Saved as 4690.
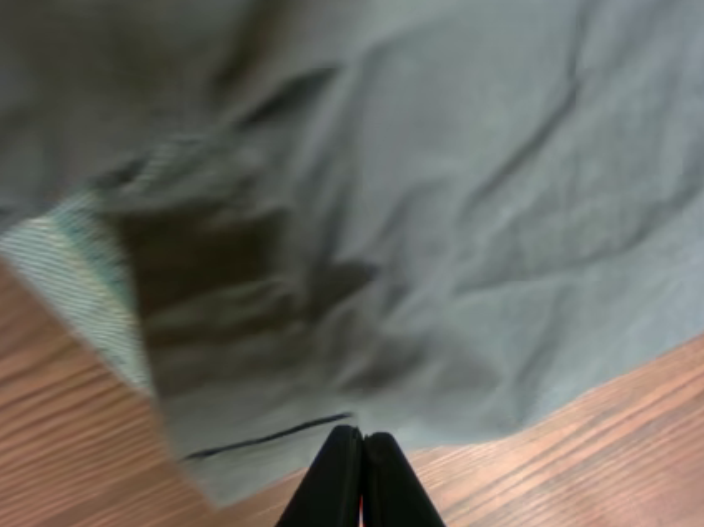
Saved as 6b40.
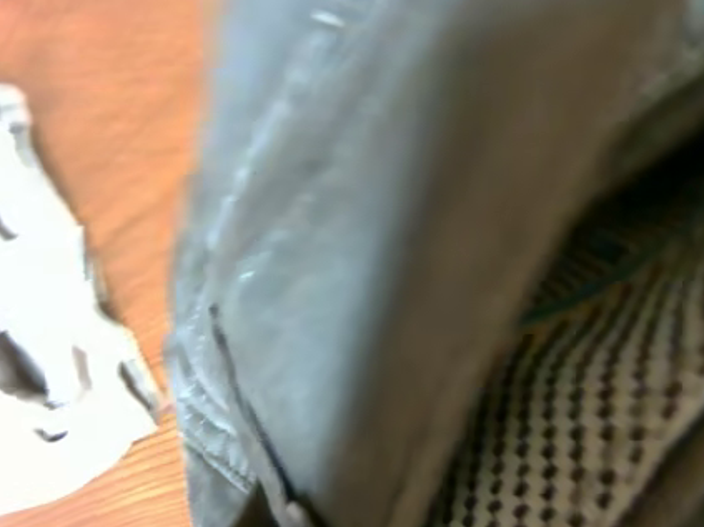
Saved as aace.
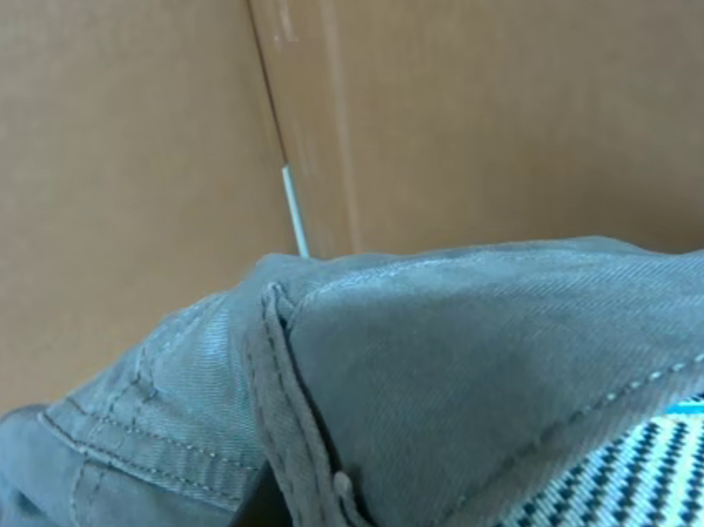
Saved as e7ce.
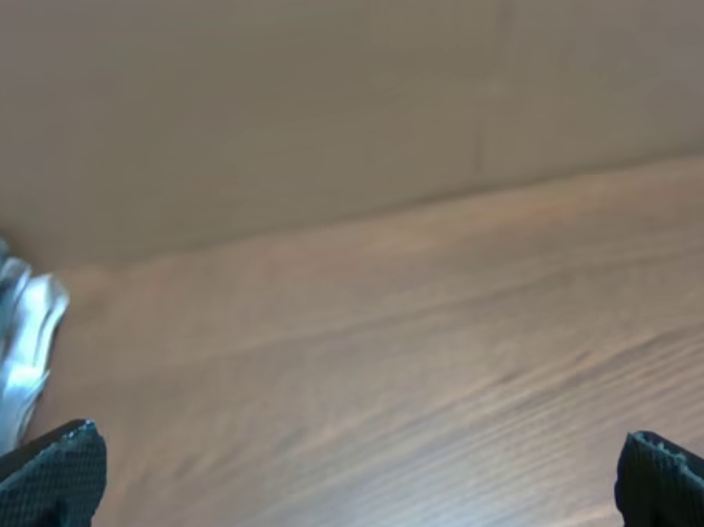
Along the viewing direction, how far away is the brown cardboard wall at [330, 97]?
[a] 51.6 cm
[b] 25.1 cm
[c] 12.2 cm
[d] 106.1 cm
[a]
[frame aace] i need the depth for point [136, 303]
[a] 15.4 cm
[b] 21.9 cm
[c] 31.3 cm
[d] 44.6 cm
[d]
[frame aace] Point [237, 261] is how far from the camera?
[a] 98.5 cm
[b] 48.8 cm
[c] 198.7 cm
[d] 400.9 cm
[b]
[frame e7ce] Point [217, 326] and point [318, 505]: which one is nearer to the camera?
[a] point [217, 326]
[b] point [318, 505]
[b]
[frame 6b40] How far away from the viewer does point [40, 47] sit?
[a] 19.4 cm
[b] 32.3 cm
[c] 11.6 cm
[b]
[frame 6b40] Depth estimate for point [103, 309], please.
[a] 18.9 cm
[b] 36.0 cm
[b]
